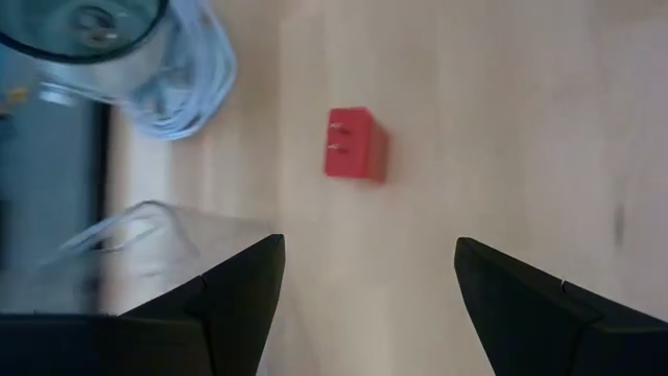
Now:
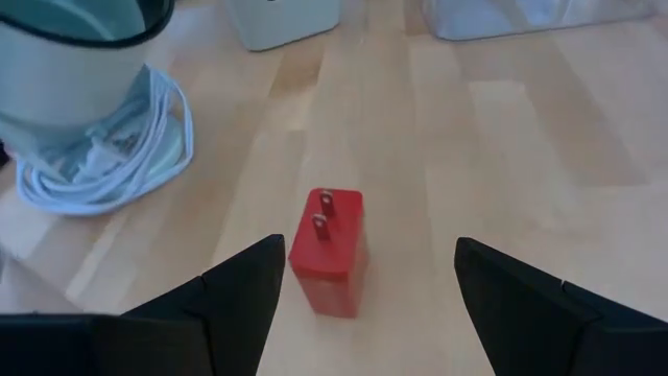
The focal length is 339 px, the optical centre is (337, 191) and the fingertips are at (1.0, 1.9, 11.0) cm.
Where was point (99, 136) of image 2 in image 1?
[163, 74]
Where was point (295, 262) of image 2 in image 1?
[327, 172]
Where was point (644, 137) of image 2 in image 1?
out of view
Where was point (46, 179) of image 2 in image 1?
[151, 118]
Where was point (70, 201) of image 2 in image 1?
[171, 130]
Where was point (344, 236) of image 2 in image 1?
[358, 148]
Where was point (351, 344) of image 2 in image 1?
[380, 206]
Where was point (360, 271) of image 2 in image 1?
[381, 156]
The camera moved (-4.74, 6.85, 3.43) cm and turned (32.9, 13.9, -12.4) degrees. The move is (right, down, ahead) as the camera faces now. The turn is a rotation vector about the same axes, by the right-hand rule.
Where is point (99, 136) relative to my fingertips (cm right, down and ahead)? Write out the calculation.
In image 1: (163, 74)
Lens distortion: small
With the camera's turn undone = (163, 74) rotated by (-32.9, -13.9, 12.4) degrees = (70, 223)
Disparity in y = 223 - 136 = 87 px
Pixels from centre = 223 - 191 = 32 px
Depth = (focal length * move down - pixels from centre * move ahead) / disparity = (339 * 6.85 - 32 * 3.43) / 87 = (2322.15 - 109.76) / 87 = 2212.39 / 87 = 25.4 cm
Right of the camera: about -18.0 cm
Down from the camera: about -4.2 cm
Offset = (right, down, depth) - fingertips = (-18.0, -4.2, 25.4) - (1.0, 1.9, 11.0) = (-19.0, -6.1, 14.4) cm
Between the fingers? no
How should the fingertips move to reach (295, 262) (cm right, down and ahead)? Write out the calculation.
In image 1: (327, 172)
Lens distortion: small
With the camera's turn undone = (327, 172) rotated by (-32.9, -13.9, 12.4) degrees = (213, 375)
Disparity in y = 375 - 262 = 113 px
Pixels from centre = 375 - 191 = 184 px
Depth = (focal length * move down - pixels from centre * move ahead) / disparity = (339 * 6.85 - 184 * 3.43) / 113 = (2322.15 - 631.12) / 113 = 1691.03 / 113 = 15.0 cm
Right of the camera = (x - centre x) * depth / focal length = (295 - 337) * 15.0 / 339 = -1.9 cm
Down from the camera = (y - centre y) * depth / focal length = (262 - 191) * 15.0 / 339 = 3.1 cm
Offset = (right, down, depth) - fingertips = (-1.9, 3.1, 15.0) - (1.0, 1.9, 11.0) = (-2.9, 1.2, 4.0) cm
Between the fingers? no
